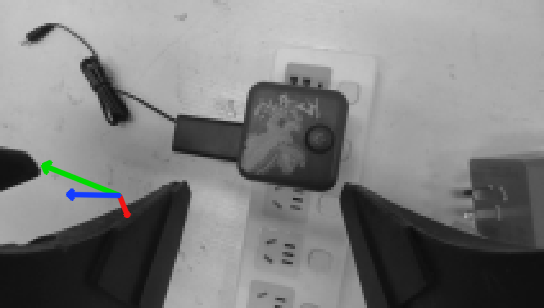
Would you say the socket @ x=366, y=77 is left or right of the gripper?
right
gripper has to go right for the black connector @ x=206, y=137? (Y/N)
N
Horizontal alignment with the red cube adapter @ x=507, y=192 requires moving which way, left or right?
right
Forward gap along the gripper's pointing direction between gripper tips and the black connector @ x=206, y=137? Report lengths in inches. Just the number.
1.6
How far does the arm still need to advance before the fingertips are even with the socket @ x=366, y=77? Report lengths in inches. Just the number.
3.5
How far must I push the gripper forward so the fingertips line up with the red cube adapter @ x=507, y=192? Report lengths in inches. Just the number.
0.5
